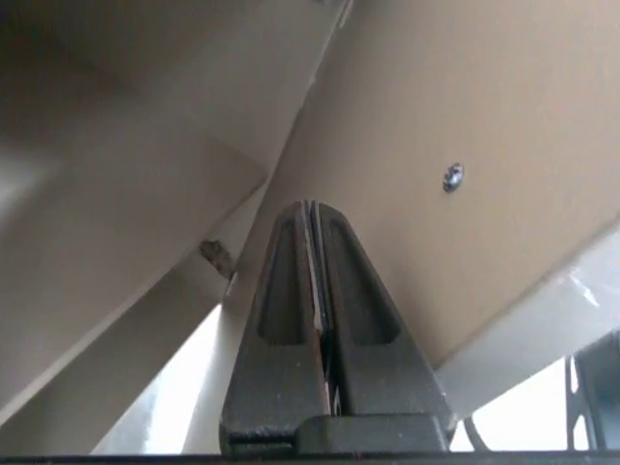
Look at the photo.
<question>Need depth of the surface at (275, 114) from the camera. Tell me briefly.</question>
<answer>About 47.4 centimetres.</answer>
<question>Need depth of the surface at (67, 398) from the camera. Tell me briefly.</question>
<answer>About 50.5 centimetres.</answer>
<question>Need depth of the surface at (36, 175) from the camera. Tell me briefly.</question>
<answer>About 38.2 centimetres.</answer>
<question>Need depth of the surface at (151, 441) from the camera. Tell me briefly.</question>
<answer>About 62.9 centimetres.</answer>
